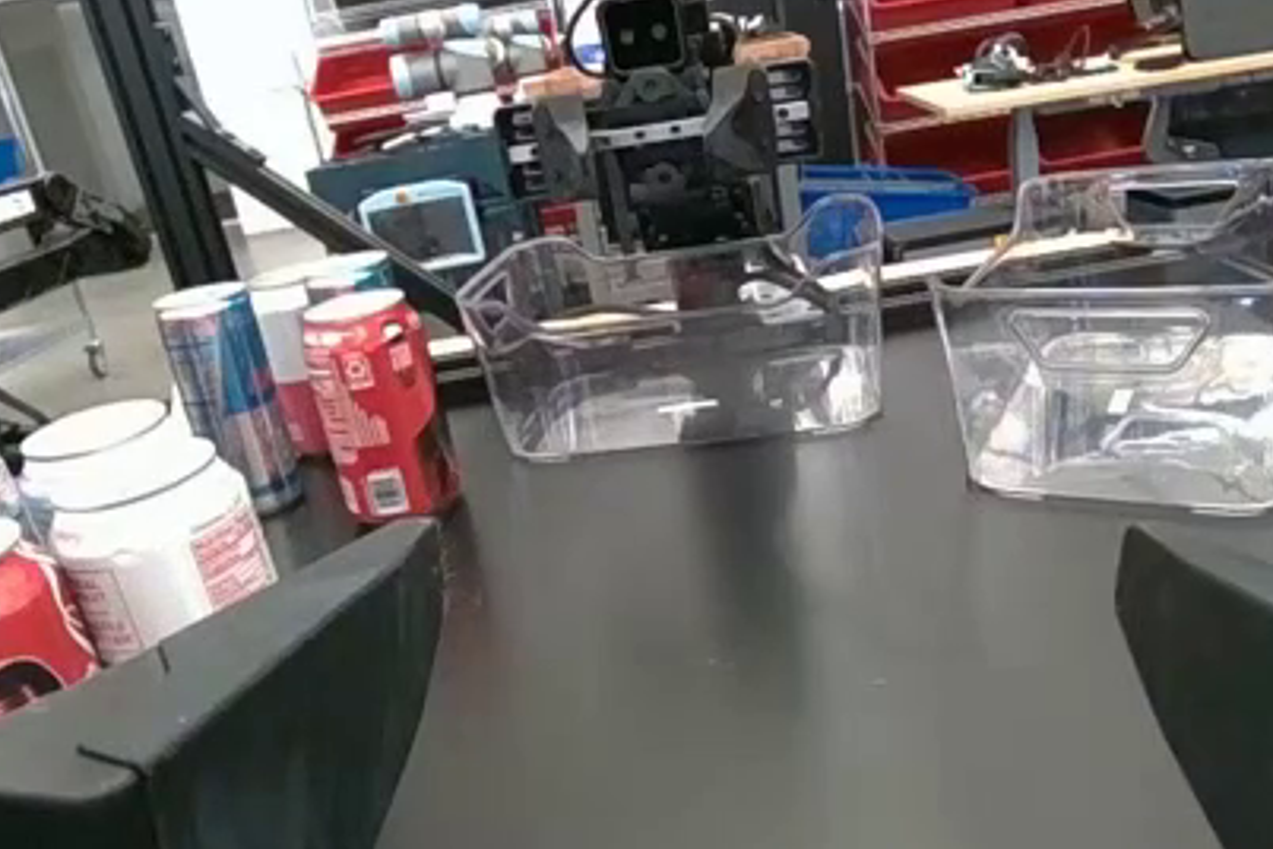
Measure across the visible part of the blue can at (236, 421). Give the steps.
Actual size ~ 14.1 cm
Edges: (198, 290), (264, 515)
Size in the image = sqrt((264 - 198)**2 + (515 - 290)**2) = 234 px
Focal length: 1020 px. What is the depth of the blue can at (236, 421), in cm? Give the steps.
Depth = focal length * actual size / size in the image = 1020 * 14.1 / 234 = 61.5 cm
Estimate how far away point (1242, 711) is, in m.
0.086
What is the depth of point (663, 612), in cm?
45.0
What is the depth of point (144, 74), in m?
0.684
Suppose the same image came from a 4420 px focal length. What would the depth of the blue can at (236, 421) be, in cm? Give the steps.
Depth = focal length * actual size / size in the image = 4420 * 14.1 / 234 = 266.3 cm
